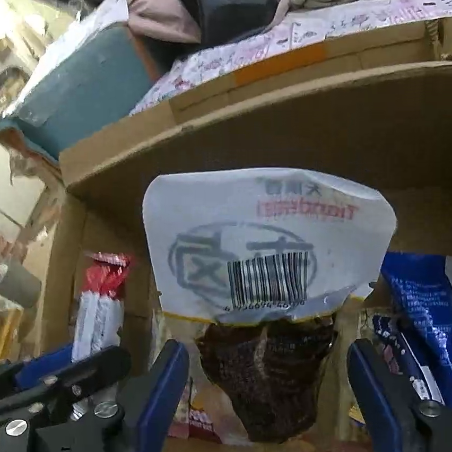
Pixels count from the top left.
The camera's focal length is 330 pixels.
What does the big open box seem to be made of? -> It seems to be made of brown cardboard.
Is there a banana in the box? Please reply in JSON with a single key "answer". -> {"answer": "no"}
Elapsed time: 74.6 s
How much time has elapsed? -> The elapsed time is 74.6 s.
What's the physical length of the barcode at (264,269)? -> It comes to about 2.5cm.
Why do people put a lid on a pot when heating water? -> A lid traps heat and steam, so the water boils sooner.
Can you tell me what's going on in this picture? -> A black gripper is positioned over an open box holding several packaged items, with a white-topped, partly clear packet of something dark brown in the middle.
